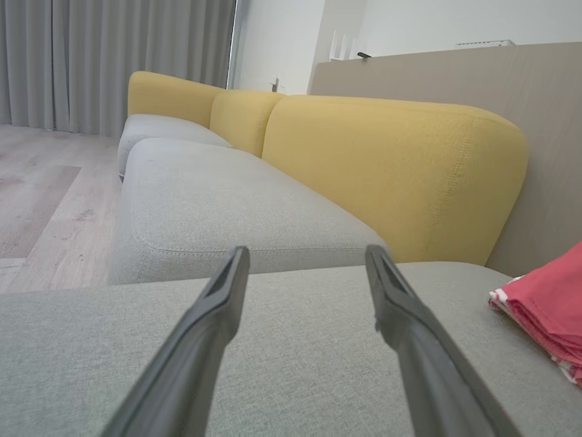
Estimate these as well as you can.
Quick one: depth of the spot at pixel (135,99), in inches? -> 92.7 in.
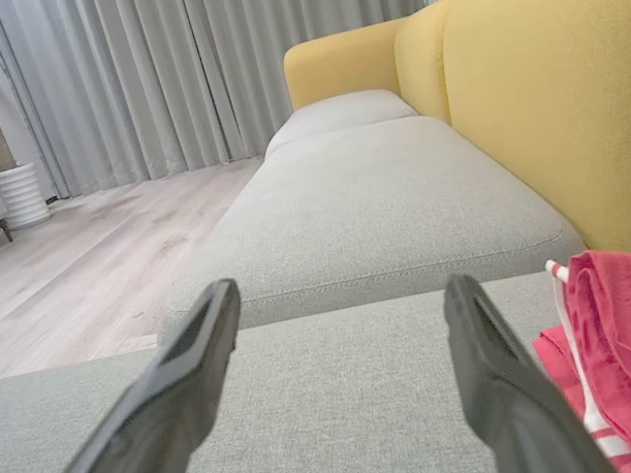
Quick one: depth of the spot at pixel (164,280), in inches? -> 68.1 in.
